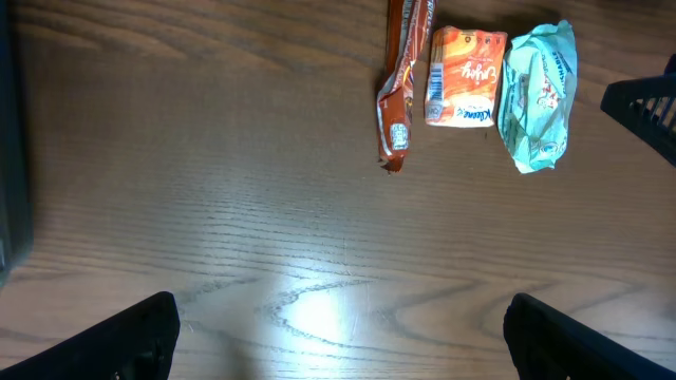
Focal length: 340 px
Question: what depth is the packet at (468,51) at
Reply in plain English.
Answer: I'd estimate 0.256 meters.

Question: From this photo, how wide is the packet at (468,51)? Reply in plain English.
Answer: It's about 0.052 meters across.

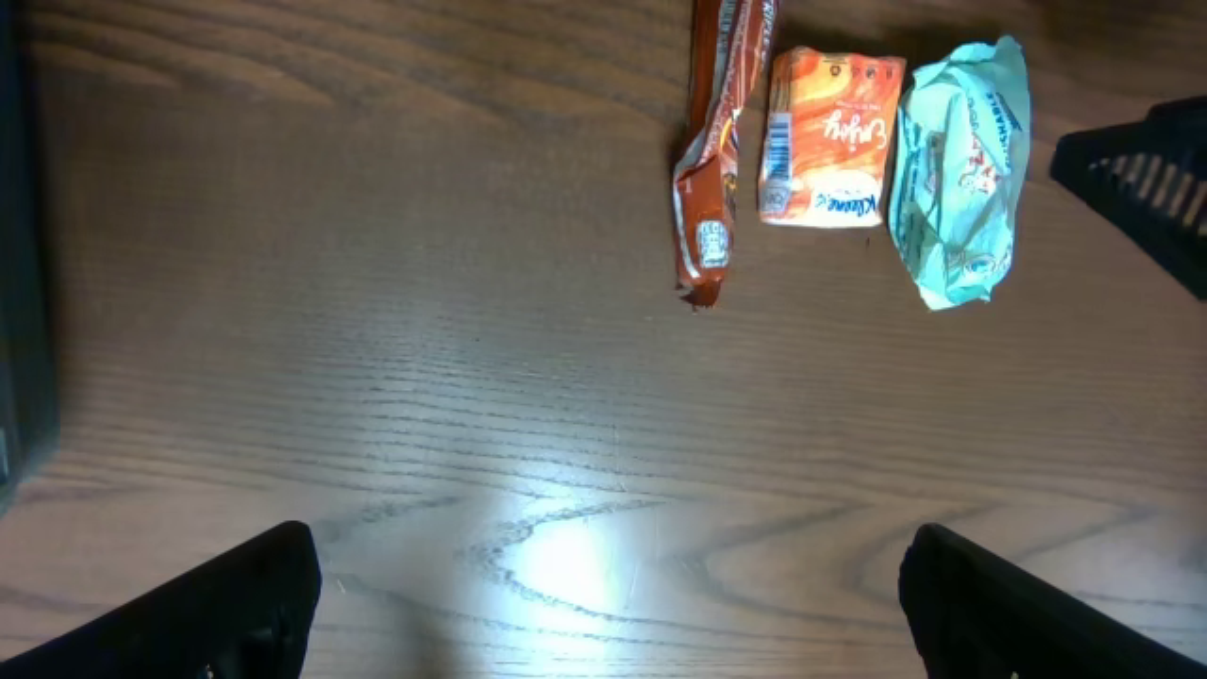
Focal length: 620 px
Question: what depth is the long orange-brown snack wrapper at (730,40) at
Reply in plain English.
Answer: I'd estimate 0.246 meters.

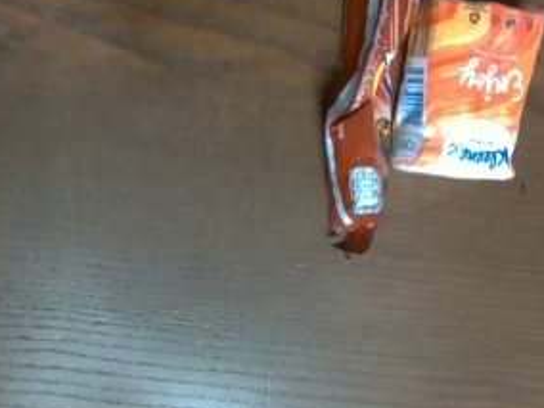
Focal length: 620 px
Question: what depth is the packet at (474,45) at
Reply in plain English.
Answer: I'd estimate 0.257 meters.

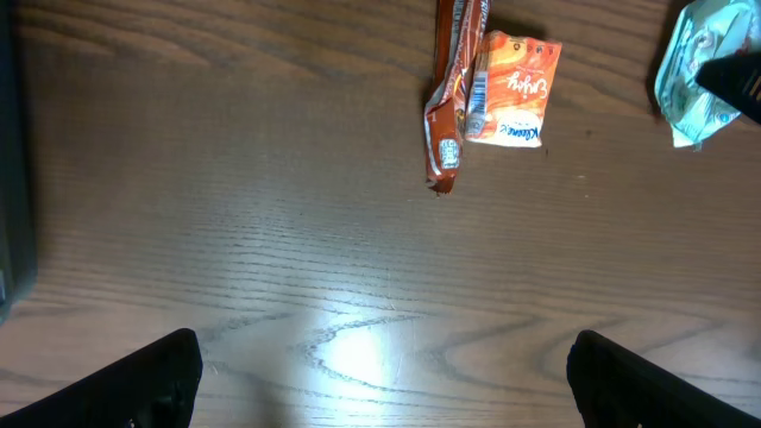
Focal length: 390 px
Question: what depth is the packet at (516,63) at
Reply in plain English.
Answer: I'd estimate 0.257 meters.

